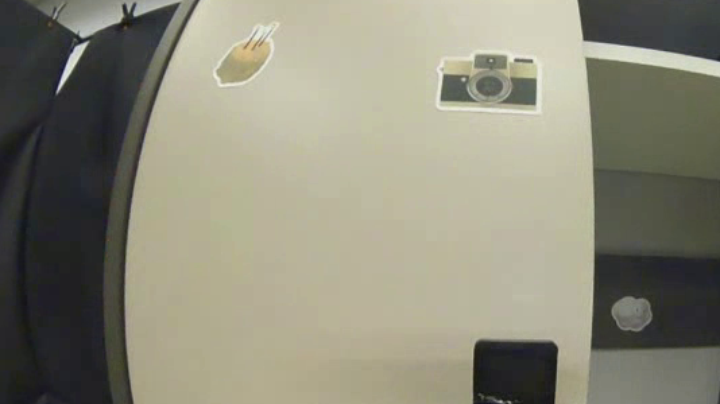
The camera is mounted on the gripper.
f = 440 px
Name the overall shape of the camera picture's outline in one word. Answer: Rectangular
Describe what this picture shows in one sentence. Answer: A pale beige panel carries a camera sticker and another small sticker, with a black object at its lower edge, dark fabric on the left and grey and dark surfaces on the right.
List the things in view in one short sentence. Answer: There is a pale panel, a camera sticker, a tan sticker with thin sticks, a black rectangular object, dark fabric held by clips, and a greyish rounded cutout.
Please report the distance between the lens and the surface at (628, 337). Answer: Around 37.3 cm.
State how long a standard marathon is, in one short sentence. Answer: A standard marathon is about 42.2 kilometres long.
